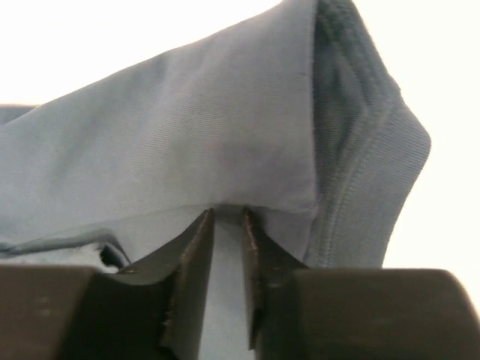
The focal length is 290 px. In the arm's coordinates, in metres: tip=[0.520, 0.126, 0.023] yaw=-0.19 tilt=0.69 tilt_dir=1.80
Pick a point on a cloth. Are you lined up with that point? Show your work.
Cloth: at (277, 115)
Spot straight below the gripper: (232, 212)
Error right in the picture ≈ 0.023 m
Error up in the picture ≈ 0.050 m
Picture right, in the arm's axes = (cos(yaw), sin(yaw)) = (cos(-0.19), sin(-0.19)) = (0.982, -0.189)
Picture up, in the arm's axes = (-sin(yaw), cos(yaw)) = (0.189, 0.982)
Move = error right × picture right + error up × picture up = 0.023 × (0.982, -0.189) + 0.050 × (0.189, 0.982) = (0.032, 0.045) m
Target = tip + move = (0.520, 0.126) + (0.032, 0.045) = (0.552, 0.171) m
Length of the move = √(0.032² + 0.045²) = 0.055 m
Lined up (within 0.02 m)? 0.055 ≥ 0.02, so no
